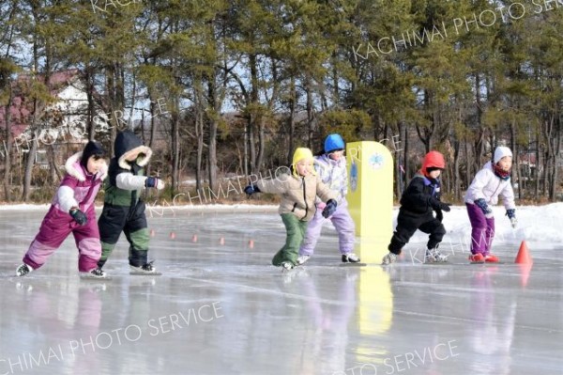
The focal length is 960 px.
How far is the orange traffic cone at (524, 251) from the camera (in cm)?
1168.8
